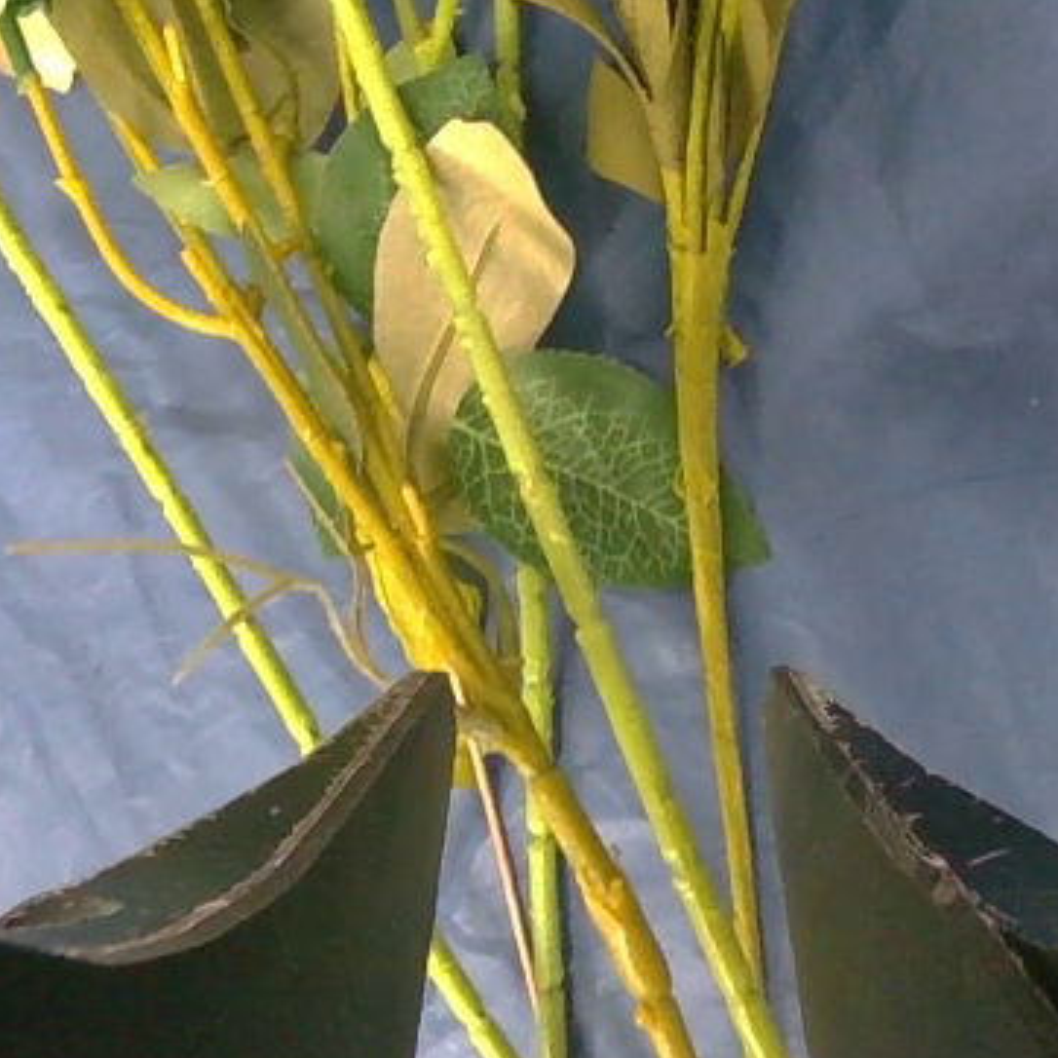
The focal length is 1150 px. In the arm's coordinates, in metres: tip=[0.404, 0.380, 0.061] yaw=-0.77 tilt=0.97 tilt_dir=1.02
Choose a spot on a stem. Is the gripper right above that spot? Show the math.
Stem: at (618, 913)
Going straight down, the gripper lands at: (684, 675)
Error right in the image: about -0.005 m
Error up in the image: about -0.032 m
Image right, in the arm's axes = (cos(yaw), sin(yaw)) = (cos(-0.77), sin(-0.77)) = (0.718, -0.696)
Image up, in the arm's axes = (-sin(yaw), cos(yaw)) = (0.696, 0.718)
Move = error right * image right + error up * image up = -0.005 * (0.718, -0.696) + (-0.032) * (0.696, 0.718) = (-0.026, -0.019) m
Target = tip + move = (0.404, 0.380) + (-0.026, -0.019) = (0.378, 0.361) m
Distance to move = sqrt((-0.026)^2 + (-0.019)^2) = 0.032 m
Lined up (within 0.02 m)? 0.032 >= 0.02, so no
